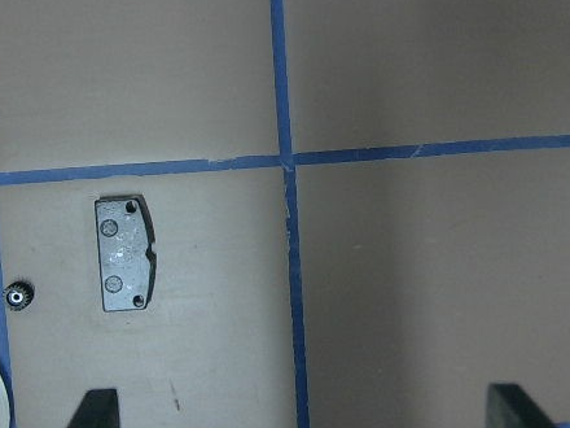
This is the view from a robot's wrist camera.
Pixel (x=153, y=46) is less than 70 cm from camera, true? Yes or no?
Yes
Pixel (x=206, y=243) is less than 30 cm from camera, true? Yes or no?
No
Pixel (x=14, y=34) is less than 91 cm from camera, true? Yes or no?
Yes
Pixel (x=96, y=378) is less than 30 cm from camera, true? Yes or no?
No
